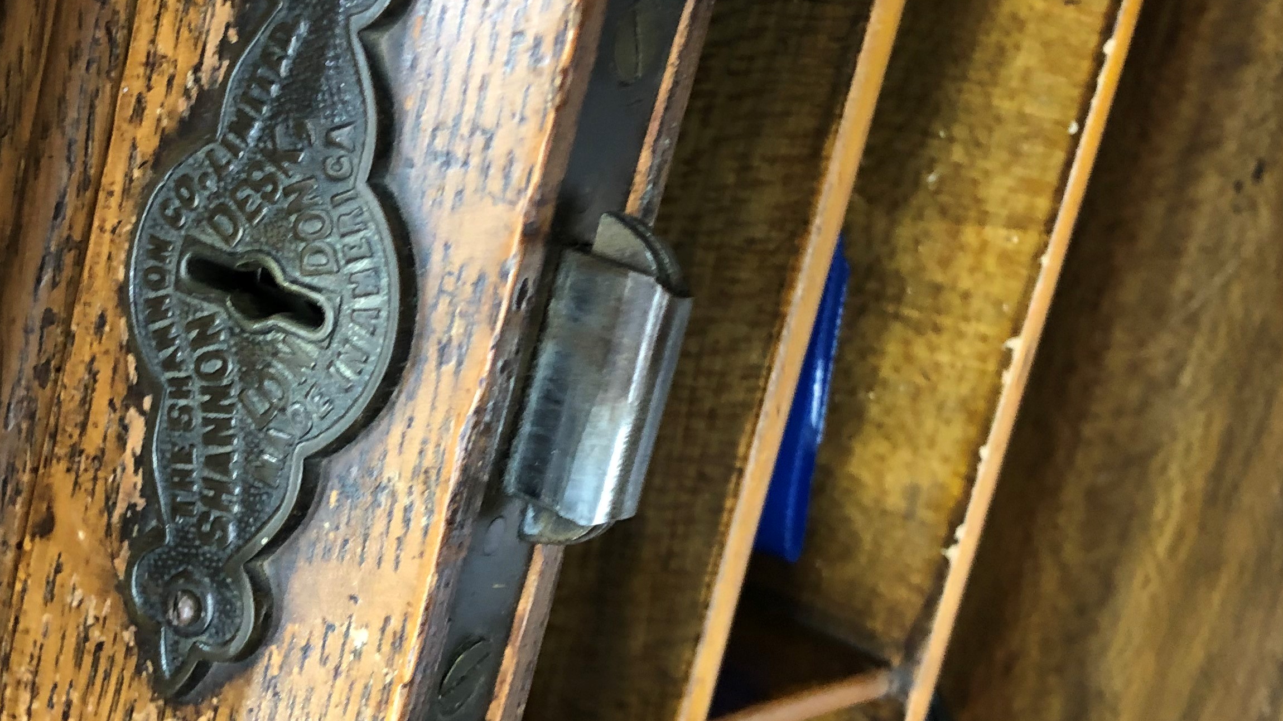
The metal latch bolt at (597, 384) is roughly 1.1 centimeters across.
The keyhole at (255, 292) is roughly 0.5 centimeters across.
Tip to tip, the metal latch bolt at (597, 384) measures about 2.8 centimeters.
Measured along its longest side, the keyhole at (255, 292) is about 1.4 centimeters.
